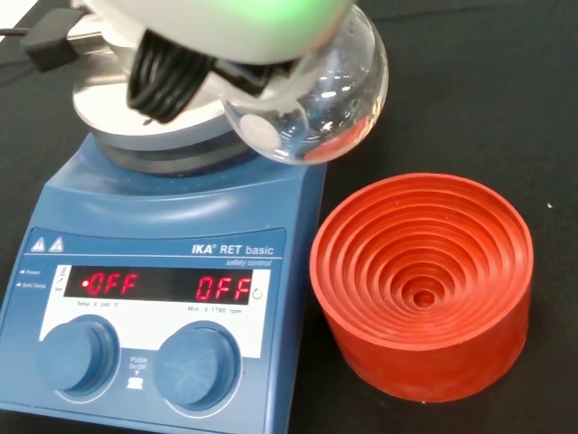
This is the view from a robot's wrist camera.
Would you say the spot at column 374, row 417 sits under 0.1 m away from the camera? Return a boolean. false
Who is nearer to the camera, the spot at column 54, row 282 or the spot at column 230, row 339? the spot at column 230, row 339
How far off is the spot at column 538, row 147 from whoever took this picture? Roughly is fine. around 0.33 m
Which lies at a shorter distance from the camera: the spot at column 194, row 102 or the spot at column 40, row 165? the spot at column 194, row 102
